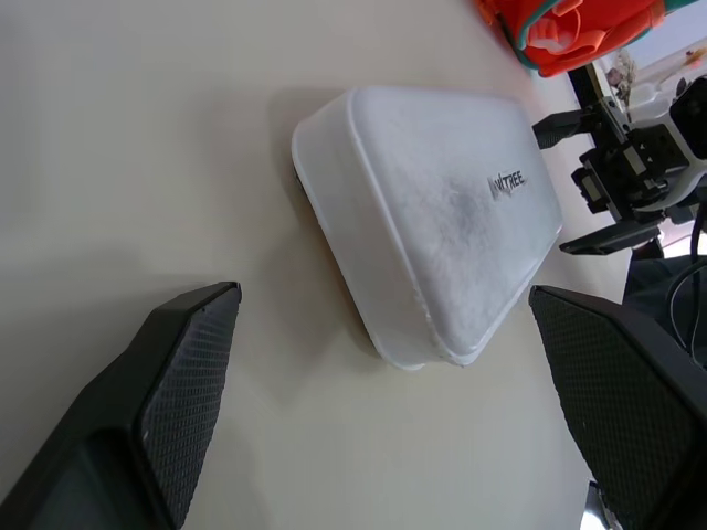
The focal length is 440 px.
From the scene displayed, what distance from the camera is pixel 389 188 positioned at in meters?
0.106

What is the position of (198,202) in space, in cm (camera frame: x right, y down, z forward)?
(-3.7, -1.5, 10.4)

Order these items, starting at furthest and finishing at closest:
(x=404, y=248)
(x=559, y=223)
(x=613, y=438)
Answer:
(x=559, y=223), (x=404, y=248), (x=613, y=438)

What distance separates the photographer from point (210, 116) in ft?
0.369

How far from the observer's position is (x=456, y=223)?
125 mm

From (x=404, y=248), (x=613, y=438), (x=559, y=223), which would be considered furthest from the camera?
(x=559, y=223)

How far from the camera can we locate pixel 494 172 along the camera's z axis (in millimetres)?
166

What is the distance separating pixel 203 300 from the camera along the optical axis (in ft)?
0.262

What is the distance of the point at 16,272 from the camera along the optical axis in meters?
0.075

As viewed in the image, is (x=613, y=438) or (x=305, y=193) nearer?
(x=613, y=438)

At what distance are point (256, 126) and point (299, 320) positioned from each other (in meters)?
0.057

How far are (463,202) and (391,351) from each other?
0.050 meters

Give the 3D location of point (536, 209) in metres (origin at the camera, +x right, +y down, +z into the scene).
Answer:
(0.085, -0.027, 0.202)

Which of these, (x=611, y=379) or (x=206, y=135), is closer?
(x=611, y=379)

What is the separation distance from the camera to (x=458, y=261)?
120 mm

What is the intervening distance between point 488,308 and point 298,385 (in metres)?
0.060

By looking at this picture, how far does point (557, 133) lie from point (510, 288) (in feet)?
0.656

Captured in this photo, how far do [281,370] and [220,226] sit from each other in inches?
1.52

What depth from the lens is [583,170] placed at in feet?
0.942

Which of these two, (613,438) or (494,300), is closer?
(613,438)

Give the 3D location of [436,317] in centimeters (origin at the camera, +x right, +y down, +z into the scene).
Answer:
(2.1, 1.3, 10.9)

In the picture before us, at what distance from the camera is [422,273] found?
0.107 meters
